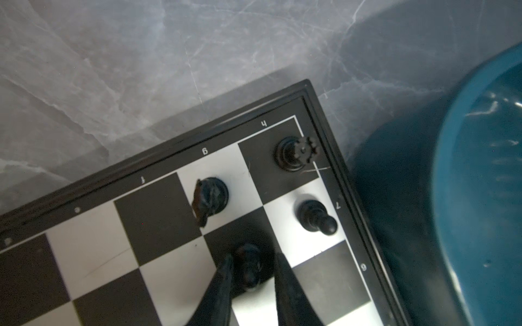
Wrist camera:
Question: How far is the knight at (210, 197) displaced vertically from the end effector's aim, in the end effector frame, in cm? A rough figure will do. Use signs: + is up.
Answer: 4

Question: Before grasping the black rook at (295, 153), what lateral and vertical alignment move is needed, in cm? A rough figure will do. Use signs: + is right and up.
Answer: [2, 6]

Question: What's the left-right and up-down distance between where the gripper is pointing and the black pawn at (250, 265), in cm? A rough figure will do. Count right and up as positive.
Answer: [0, 1]

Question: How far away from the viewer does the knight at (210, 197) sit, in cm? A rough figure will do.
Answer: 7

